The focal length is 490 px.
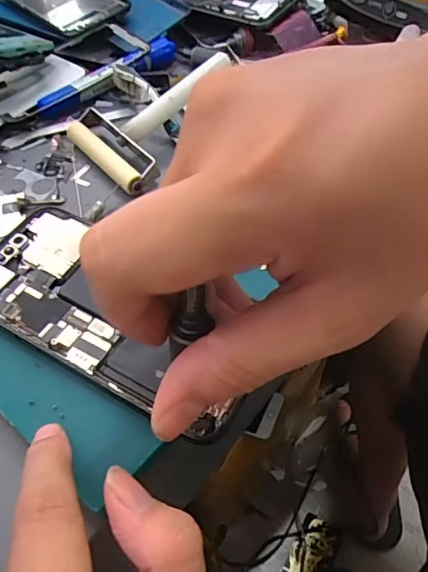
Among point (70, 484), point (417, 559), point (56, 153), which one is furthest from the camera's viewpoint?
point (417, 559)

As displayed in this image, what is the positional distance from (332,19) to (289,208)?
17.71 inches

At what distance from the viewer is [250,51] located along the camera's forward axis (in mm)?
429

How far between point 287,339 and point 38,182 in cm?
26.0

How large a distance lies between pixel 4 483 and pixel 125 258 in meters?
0.159

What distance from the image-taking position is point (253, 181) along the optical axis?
0.351ft

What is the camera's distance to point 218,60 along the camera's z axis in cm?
35.6

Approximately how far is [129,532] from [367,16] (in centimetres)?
46.2

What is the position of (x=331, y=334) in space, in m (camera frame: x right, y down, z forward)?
(0.033, 0.014, 0.139)

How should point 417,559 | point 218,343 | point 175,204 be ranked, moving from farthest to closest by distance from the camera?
point 417,559, point 218,343, point 175,204

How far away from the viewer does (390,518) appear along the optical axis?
2.699 feet

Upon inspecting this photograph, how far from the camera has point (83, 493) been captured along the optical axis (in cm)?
20.0

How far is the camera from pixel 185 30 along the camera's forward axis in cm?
45.1

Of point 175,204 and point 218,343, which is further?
point 218,343

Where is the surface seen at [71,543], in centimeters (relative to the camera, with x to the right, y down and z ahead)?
(-4.4, 8.0, 15.3)

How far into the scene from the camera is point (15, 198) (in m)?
0.327

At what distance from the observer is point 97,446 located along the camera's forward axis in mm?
212

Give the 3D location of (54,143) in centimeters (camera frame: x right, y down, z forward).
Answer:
(-12.0, -10.7, 36.3)

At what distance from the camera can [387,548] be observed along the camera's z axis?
84.0cm

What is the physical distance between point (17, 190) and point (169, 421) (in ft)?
0.797

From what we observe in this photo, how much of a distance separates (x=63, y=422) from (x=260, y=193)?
15.6 centimetres

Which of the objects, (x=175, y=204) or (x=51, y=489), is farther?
(x=51, y=489)

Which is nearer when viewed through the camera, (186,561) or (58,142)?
(186,561)
